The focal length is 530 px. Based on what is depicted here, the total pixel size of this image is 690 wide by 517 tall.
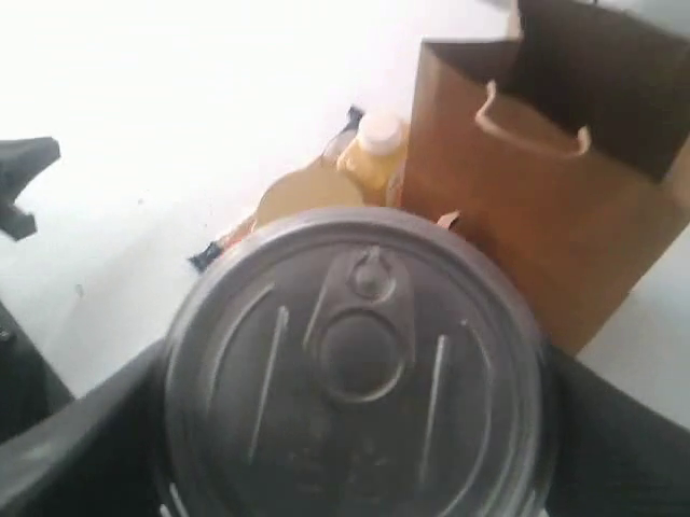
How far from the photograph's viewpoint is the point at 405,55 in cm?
77.4

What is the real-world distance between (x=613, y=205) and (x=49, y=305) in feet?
1.821

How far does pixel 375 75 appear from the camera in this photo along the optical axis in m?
0.757

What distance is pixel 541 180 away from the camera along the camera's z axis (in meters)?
0.344

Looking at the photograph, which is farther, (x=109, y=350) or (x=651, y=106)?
(x=109, y=350)

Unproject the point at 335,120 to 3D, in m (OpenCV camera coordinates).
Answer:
(-0.010, -0.157, 0.719)

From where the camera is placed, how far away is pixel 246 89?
75.0 cm

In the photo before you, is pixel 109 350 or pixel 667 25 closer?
pixel 109 350

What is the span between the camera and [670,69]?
15.48 inches

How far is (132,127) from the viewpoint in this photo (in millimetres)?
716

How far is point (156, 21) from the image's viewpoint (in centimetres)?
83.2

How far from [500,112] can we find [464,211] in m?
0.096

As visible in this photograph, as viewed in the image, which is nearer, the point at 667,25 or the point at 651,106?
the point at 651,106

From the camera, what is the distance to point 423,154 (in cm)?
41.8

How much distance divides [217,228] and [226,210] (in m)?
0.028

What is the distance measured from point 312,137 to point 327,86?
0.093m

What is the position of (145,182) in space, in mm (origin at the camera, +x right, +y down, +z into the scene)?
(-247, -67, 666)
